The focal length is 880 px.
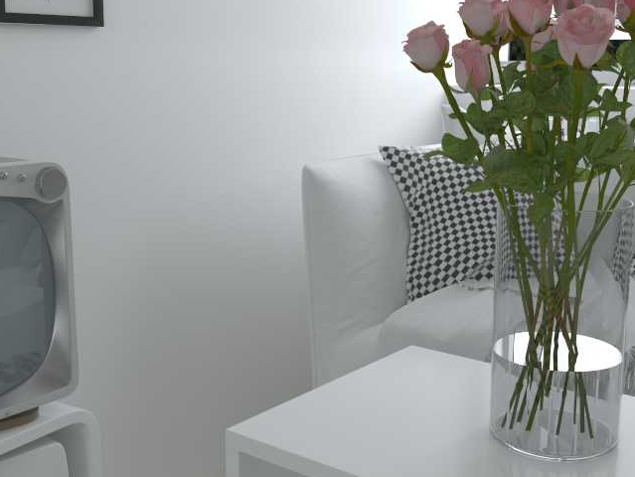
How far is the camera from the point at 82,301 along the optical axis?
5.89ft

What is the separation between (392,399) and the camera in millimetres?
1263

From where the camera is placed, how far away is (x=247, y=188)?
84.0 inches

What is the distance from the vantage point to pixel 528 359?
3.45ft

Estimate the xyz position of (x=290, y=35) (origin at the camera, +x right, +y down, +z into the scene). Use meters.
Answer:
(-0.07, -0.51, 2.19)

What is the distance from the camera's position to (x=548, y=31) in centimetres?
117

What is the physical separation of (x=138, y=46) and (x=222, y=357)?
30.2 inches

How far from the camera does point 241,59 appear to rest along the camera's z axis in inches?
81.1

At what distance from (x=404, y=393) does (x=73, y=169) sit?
836mm

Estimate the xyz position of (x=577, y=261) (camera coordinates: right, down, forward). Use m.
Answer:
(0.30, 0.03, 1.01)

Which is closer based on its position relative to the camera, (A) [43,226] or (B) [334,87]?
(A) [43,226]

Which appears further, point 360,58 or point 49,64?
point 360,58

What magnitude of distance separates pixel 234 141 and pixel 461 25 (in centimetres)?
110

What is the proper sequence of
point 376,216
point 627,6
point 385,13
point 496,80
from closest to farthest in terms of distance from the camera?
point 627,6, point 376,216, point 385,13, point 496,80

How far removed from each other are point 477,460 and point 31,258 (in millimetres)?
670

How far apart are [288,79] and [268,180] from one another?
10.1 inches

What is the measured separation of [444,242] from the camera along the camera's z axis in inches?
80.0

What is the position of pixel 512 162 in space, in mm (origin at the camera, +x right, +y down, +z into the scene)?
(229, -89, 1029)

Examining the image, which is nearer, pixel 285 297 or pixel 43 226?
pixel 43 226

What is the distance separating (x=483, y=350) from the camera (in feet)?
5.56

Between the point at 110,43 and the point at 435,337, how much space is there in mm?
878

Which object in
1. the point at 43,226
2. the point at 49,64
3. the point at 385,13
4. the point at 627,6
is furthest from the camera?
the point at 385,13

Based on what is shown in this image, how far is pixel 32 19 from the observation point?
63.2 inches
